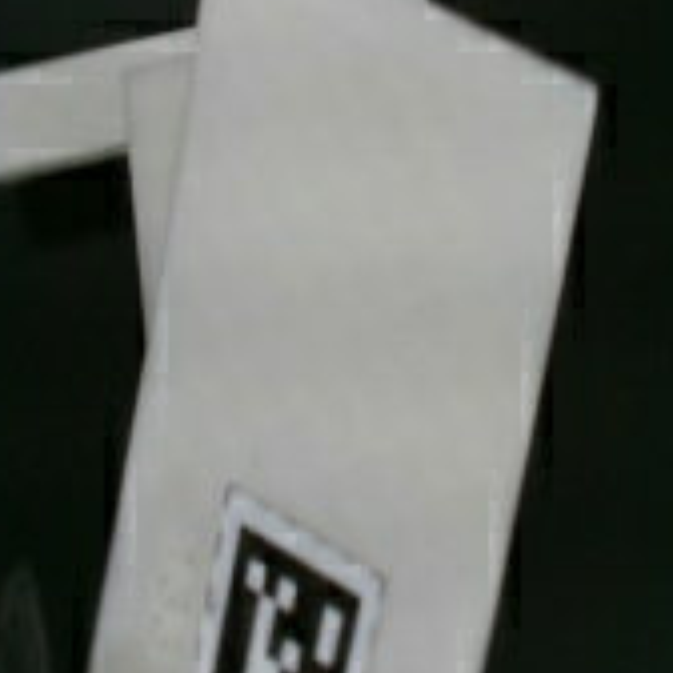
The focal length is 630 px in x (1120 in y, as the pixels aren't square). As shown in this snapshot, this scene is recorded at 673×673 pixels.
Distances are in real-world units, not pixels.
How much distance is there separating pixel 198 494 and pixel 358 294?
30mm

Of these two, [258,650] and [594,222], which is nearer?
[258,650]

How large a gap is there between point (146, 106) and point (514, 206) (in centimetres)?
7.3

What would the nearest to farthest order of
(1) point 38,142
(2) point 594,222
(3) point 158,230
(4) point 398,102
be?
1. (4) point 398,102
2. (3) point 158,230
3. (1) point 38,142
4. (2) point 594,222

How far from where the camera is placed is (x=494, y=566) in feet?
0.322

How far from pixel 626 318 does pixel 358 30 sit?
21.1cm

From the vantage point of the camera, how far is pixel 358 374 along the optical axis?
0.318 feet

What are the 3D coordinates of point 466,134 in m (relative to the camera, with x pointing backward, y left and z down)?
(-0.094, -0.019, -0.017)

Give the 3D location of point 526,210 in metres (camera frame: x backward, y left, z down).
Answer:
(-0.094, -0.028, -0.011)

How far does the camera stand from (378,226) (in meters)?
0.095

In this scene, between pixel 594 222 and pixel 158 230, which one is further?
pixel 594 222

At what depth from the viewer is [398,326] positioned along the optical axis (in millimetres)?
96

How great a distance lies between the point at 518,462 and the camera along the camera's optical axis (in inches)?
3.82

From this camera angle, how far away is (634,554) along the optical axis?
0.274m

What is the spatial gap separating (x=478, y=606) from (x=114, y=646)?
0.057 metres

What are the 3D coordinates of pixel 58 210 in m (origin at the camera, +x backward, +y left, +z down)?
(-0.260, 0.115, -0.029)

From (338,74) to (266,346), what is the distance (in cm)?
2.6

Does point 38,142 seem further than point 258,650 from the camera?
Yes

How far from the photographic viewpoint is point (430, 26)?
93 mm

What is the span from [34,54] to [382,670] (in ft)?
0.734

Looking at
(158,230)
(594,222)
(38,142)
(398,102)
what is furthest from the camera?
(594,222)

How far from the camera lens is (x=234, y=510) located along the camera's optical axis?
9.9 cm

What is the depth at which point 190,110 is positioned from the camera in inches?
3.79
